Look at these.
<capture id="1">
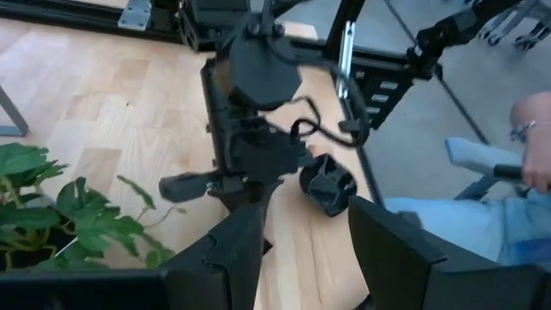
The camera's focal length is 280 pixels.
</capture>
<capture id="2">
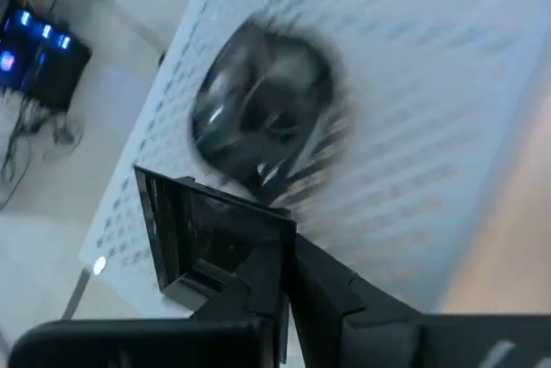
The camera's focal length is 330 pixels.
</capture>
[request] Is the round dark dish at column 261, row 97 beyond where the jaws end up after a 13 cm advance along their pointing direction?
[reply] No.
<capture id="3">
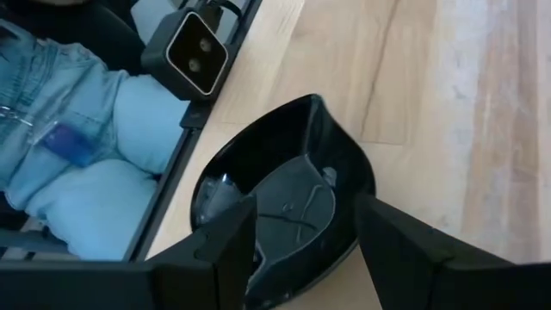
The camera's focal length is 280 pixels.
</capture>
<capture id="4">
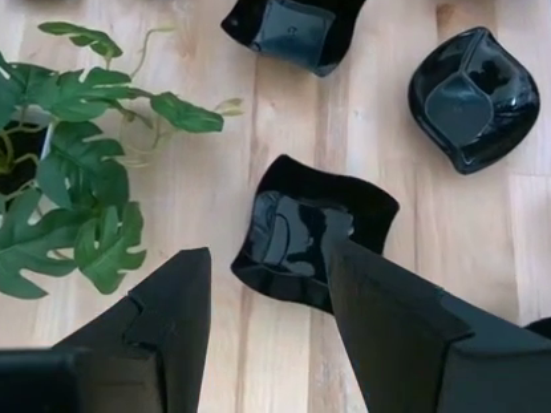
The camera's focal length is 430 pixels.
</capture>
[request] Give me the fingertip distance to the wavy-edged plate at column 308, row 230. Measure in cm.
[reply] 19.6 cm.
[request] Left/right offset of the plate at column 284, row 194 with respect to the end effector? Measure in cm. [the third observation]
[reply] Left by 0.7 cm.
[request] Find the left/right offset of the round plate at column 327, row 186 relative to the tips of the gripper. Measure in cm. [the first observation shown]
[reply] Right by 6.0 cm.
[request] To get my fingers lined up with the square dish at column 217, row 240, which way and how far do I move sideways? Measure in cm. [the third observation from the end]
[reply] Left by 2.1 cm.
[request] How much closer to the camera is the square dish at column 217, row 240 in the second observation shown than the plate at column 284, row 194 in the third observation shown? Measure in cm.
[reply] 2.6 cm.
